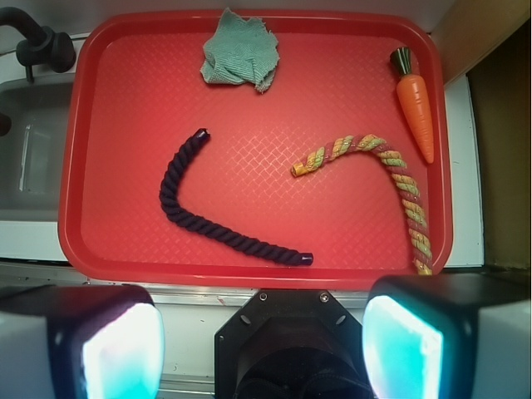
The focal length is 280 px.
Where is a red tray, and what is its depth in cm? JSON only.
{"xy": [91, 125], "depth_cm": 31.3}
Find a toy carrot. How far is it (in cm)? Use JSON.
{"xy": [414, 100], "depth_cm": 27.8}
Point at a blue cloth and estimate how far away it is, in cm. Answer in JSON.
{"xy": [240, 57], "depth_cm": 30.1}
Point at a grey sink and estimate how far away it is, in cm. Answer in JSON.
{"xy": [29, 165], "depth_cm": 31.9}
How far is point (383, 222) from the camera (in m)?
0.29
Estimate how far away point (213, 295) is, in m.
0.29
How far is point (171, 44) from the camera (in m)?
0.32
